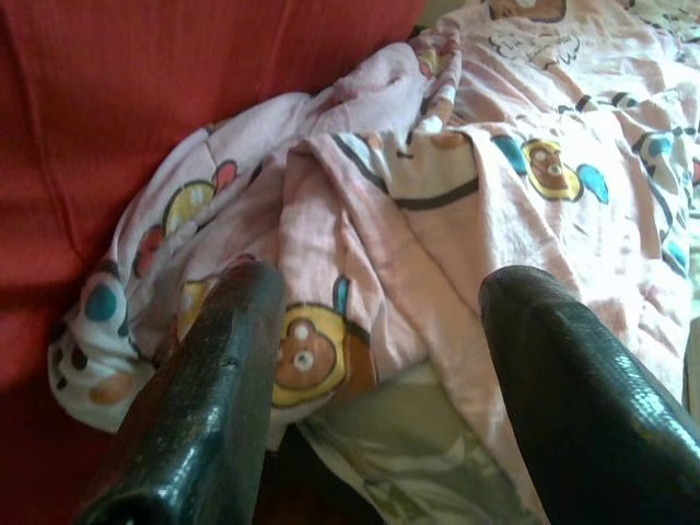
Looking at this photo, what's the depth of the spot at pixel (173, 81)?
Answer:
32.0 centimeters
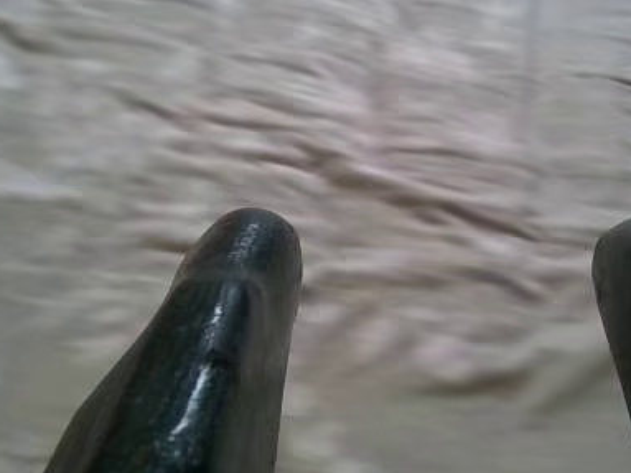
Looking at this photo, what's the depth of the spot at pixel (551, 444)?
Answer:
36.0 centimeters
